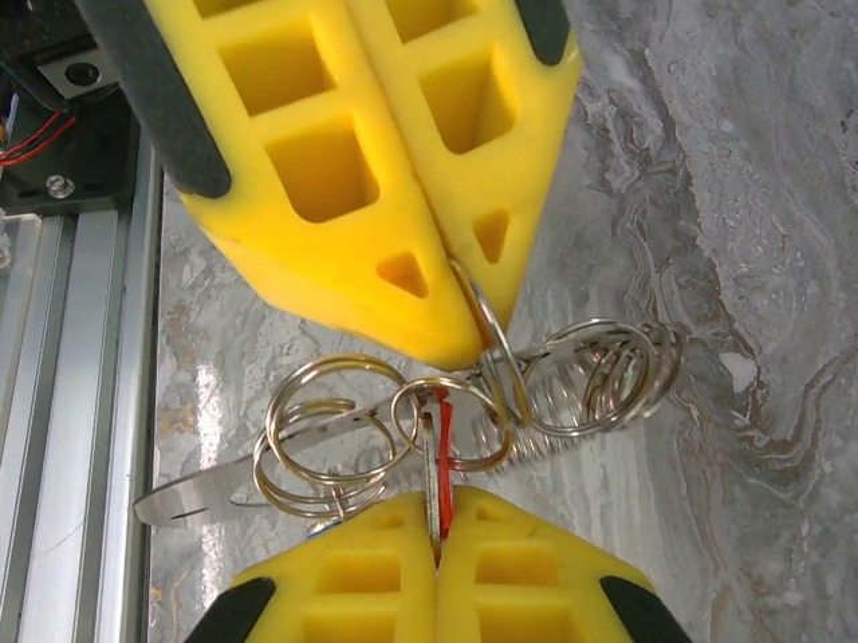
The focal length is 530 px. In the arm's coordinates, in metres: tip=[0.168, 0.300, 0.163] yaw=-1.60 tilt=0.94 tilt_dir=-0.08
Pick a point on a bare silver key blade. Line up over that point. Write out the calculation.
Bare silver key blade: pixel (201, 500)
Spot straight below the gripper: (415, 571)
Offset right in the picture ~ -0.094 m
Offset up in the picture ~ 0.028 m
Picture right, in the arm's axes = (cos(yaw), sin(yaw)) = (cos(-1.60), sin(-1.60)) = (-0.029, -1.000)
Picture up, in the arm's axes = (-sin(yaw), cos(yaw)) = (1.000, -0.029)
Move = offset right * picture right + offset up * picture up = -0.094 * (-0.029, -1.000) + 0.028 * (1.000, -0.029) = (0.031, 0.093) m
Goal = tip + move = (0.168, 0.300) + (0.031, 0.093) = (0.199, 0.393) m
Length of the move = sqrt(0.031**2 + 0.093**2) = 0.098 m
Lined up already (within 0.02 m)? 0.098 >= 0.02, so no
